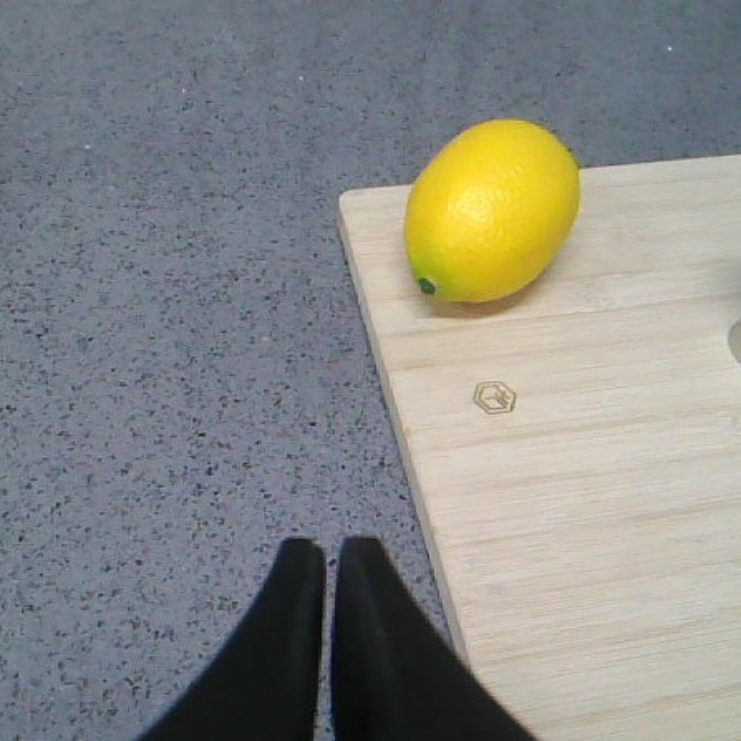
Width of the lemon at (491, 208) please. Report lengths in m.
The lemon at (491, 208): about 0.069 m.
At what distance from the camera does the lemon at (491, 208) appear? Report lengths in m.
It's roughly 0.320 m from the lens.
